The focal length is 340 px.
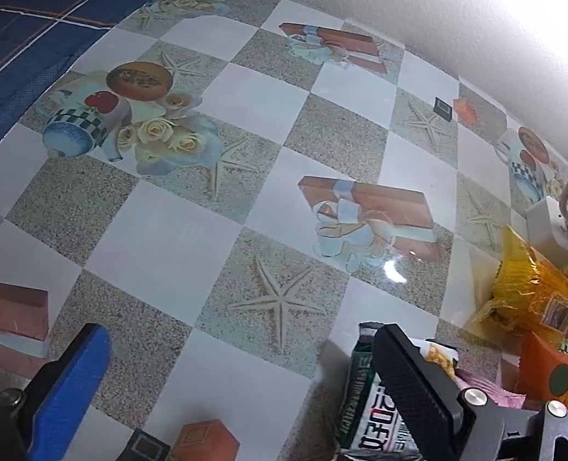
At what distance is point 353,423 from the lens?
0.426ft

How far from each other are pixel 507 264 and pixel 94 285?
0.243m

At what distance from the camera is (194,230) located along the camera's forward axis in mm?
173

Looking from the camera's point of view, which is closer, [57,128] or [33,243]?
[33,243]

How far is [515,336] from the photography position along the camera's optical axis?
0.641ft

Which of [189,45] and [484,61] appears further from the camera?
[484,61]

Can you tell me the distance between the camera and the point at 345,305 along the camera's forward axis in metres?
0.176

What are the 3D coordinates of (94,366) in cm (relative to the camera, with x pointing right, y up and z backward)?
(-6.1, -4.5, -9.1)

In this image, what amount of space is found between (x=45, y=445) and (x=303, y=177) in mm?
184

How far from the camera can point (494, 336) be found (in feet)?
0.627

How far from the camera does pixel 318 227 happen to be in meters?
0.191

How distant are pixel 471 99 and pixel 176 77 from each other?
0.916ft

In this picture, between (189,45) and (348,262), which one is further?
(189,45)

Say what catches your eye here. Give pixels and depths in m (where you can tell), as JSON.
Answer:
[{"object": "corn pack", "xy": [372, 411], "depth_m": 0.132}, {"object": "yellow pack", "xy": [531, 291]}]

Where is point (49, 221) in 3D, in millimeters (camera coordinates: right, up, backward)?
(-130, 6, -155)

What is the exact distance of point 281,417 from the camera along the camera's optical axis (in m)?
0.146

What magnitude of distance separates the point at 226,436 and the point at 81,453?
7.5cm

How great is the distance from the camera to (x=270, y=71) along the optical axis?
0.772 ft
